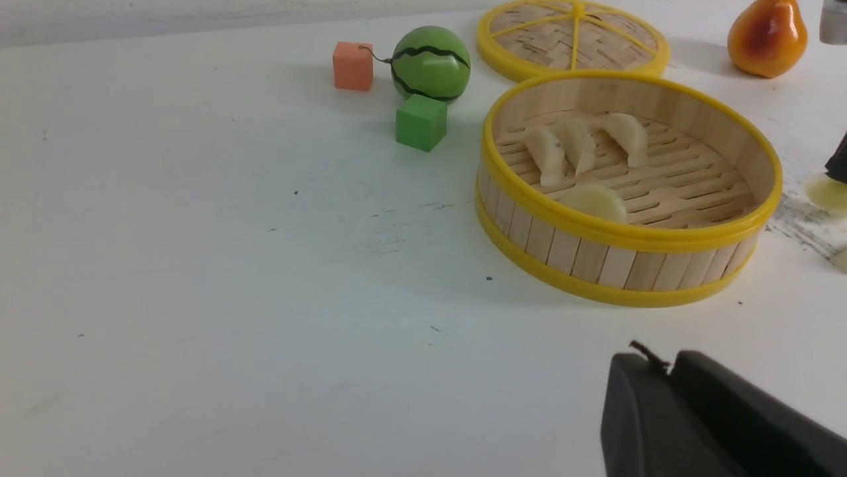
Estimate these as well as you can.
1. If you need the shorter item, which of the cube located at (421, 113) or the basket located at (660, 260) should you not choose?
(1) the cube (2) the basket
(2)
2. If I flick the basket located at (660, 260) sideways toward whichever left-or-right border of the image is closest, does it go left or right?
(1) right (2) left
(1)
